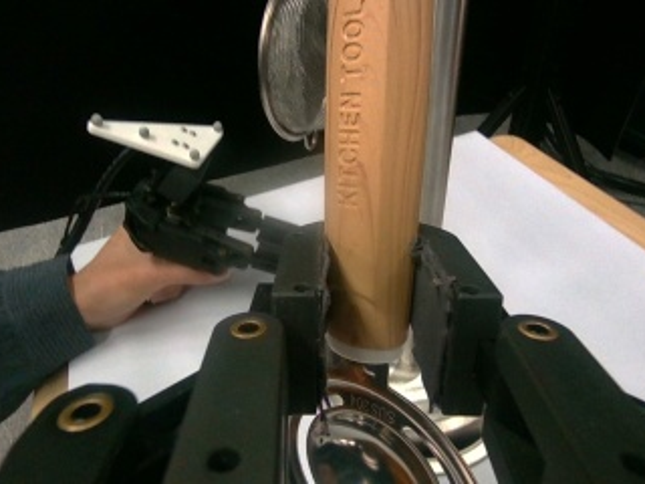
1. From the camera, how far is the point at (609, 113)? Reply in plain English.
Somewhere near 131.5 centimetres.
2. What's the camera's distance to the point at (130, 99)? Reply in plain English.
I'd estimate 114.9 centimetres.
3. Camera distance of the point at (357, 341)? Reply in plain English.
10.0 centimetres or so.
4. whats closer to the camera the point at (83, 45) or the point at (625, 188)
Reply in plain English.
The point at (83, 45) is in front.
